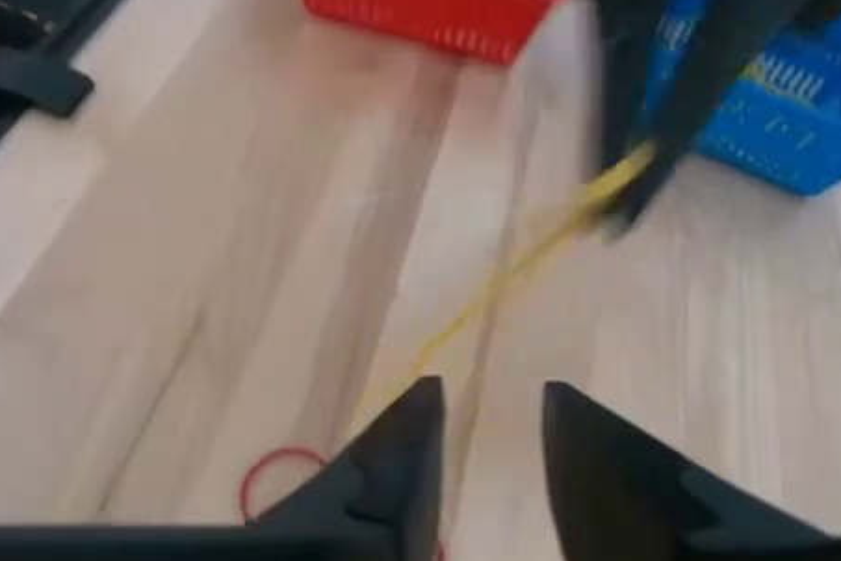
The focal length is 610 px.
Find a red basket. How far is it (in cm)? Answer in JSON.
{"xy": [465, 6], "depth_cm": 32.3}
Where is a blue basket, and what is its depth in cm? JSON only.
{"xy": [812, 121], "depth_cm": 30.8}
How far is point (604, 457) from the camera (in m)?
0.076
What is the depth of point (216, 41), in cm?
31.8
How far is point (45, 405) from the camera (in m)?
0.215
